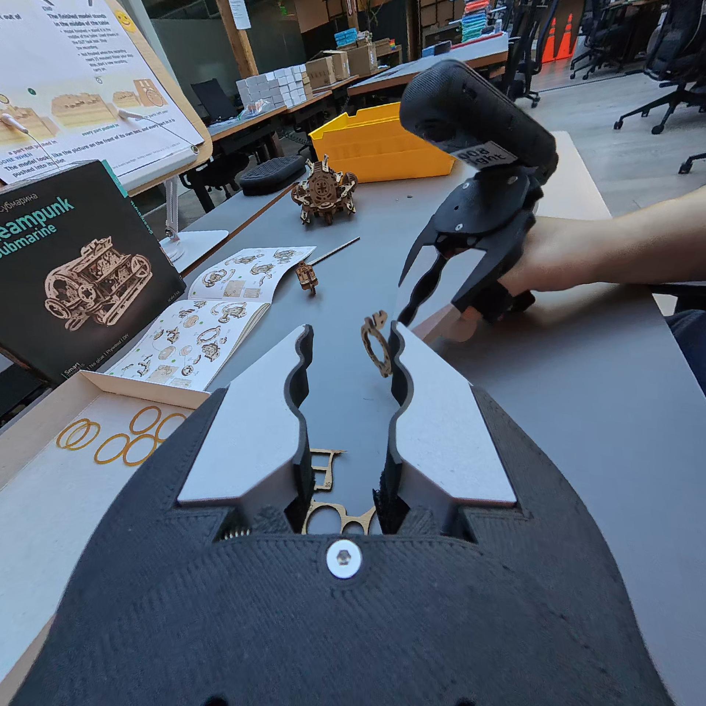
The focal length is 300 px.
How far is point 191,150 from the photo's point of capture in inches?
18.07

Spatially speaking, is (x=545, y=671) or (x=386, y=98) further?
(x=386, y=98)

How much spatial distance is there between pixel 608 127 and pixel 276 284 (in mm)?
4114

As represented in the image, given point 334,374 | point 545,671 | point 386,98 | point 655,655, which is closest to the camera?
point 545,671

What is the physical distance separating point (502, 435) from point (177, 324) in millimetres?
384

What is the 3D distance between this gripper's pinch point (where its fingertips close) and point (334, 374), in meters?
0.121

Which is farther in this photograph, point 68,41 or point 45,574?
point 68,41

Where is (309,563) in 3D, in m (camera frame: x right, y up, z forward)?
(-0.007, -0.035, 0.050)

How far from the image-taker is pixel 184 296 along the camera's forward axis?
1.412 feet

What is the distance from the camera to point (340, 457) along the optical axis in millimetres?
210

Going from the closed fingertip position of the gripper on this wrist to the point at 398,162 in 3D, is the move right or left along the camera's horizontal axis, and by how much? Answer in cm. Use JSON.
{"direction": "right", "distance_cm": 9.0}

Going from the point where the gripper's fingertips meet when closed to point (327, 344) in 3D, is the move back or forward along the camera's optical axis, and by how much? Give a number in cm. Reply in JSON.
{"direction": "forward", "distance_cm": 14.4}

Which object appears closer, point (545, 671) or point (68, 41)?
point (545, 671)

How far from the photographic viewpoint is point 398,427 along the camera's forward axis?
7.9 cm

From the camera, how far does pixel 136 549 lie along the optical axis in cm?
5.5

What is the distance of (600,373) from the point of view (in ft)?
0.713

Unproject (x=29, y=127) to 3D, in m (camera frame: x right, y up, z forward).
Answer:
(-0.361, 0.252, 0.331)

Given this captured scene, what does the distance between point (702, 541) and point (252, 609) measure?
21.6 centimetres

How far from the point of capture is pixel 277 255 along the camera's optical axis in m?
0.457

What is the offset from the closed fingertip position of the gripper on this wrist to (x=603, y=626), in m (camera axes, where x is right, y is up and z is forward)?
(0.039, -0.056, -0.107)

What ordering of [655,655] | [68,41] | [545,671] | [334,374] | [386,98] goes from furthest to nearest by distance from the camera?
1. [386,98]
2. [68,41]
3. [334,374]
4. [655,655]
5. [545,671]

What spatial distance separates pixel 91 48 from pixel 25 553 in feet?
1.890

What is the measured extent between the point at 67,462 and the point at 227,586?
309 millimetres

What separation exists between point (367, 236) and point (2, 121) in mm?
424

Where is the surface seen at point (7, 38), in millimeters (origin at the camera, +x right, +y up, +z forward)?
(-377, 343, 323)

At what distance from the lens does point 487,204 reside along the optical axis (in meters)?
0.207

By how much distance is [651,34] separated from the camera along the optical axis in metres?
3.954
